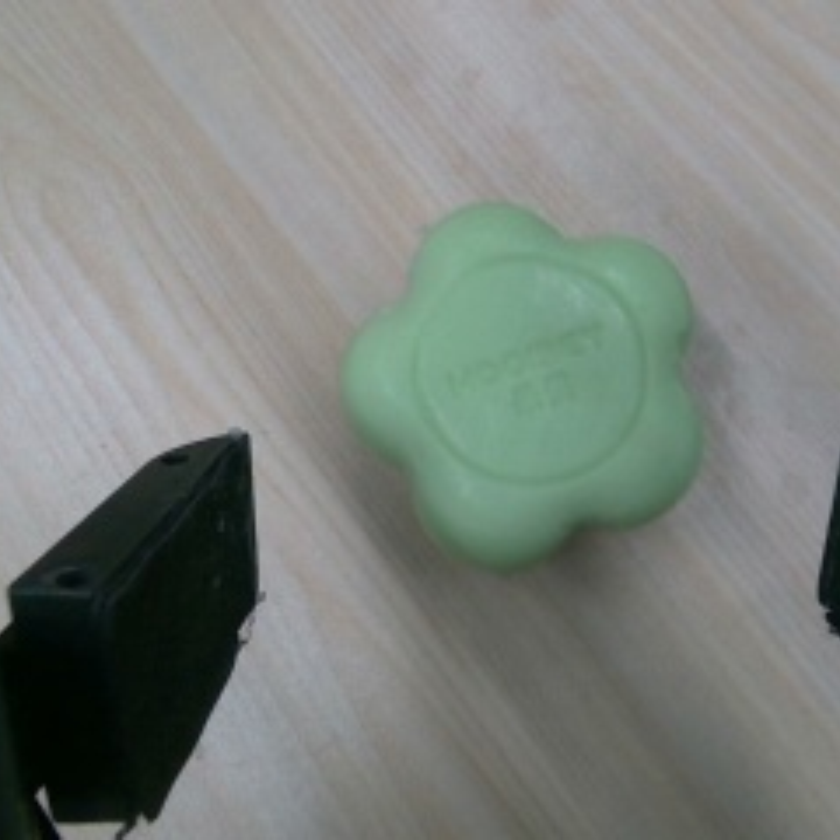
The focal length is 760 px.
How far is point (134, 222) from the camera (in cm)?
16.7
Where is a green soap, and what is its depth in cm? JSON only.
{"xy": [512, 393], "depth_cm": 12.5}
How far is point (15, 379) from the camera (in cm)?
16.2
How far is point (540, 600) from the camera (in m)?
0.156
